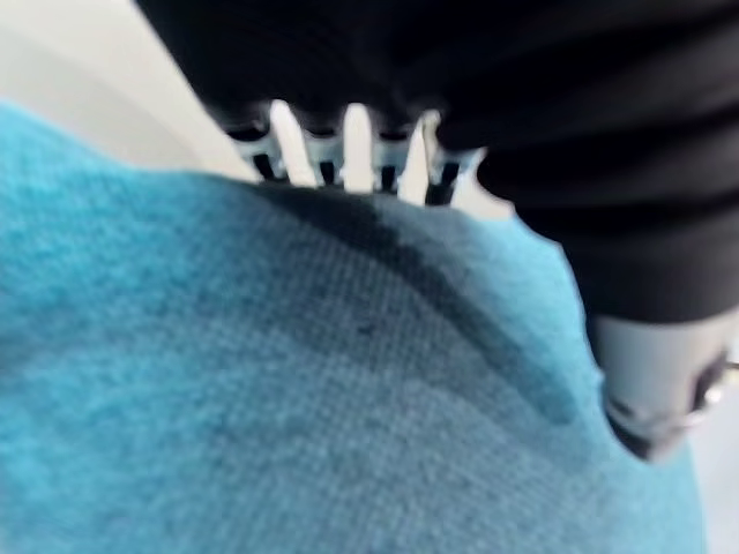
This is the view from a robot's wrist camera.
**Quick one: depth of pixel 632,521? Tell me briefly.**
Estimated at 11.2 centimeters.

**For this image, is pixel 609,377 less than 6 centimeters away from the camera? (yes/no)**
no

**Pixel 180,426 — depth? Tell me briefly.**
Approximately 7.2 centimeters.

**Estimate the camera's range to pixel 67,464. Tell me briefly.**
Pixel 67,464 sits about 7.1 centimeters away.

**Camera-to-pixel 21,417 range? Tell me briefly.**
Estimated at 7.3 centimeters.

